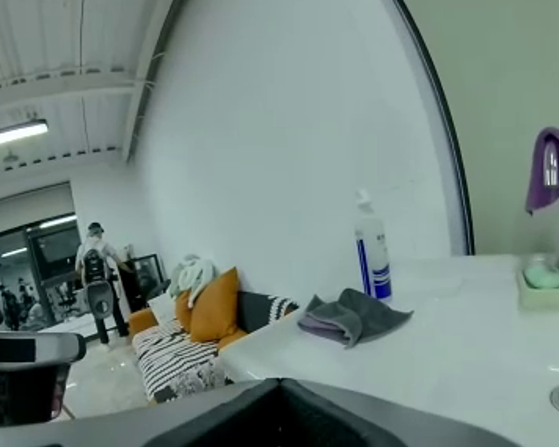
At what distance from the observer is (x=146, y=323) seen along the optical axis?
1829mm

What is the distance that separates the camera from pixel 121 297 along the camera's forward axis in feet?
9.980

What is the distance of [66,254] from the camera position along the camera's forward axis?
113.76 inches

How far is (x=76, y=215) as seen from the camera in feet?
9.781

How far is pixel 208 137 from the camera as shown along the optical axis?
1355 mm

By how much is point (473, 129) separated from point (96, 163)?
4354mm

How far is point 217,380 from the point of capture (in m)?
0.656

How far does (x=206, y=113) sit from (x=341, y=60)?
3.062 ft

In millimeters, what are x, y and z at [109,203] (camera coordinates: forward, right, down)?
(3251, -2610, -394)

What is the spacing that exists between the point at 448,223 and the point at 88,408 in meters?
2.477

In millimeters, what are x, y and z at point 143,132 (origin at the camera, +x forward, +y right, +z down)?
(2686, -1652, -1165)

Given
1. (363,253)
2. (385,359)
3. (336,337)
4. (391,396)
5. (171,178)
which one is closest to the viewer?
(391,396)

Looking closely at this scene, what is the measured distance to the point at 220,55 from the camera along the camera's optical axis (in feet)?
3.661

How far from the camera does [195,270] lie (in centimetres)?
161.6

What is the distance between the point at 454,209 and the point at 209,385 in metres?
0.892

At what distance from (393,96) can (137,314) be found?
2.322 meters

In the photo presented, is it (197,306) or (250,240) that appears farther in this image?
(197,306)

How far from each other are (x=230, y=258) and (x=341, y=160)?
931 millimetres

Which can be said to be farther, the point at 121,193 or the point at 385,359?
the point at 121,193

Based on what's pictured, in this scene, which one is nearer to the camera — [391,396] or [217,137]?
[391,396]

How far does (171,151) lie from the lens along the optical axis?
1.919 m

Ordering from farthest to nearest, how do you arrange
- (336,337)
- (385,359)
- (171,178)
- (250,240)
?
(171,178), (250,240), (336,337), (385,359)

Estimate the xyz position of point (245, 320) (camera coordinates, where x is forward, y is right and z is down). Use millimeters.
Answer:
(1159, -180, 505)
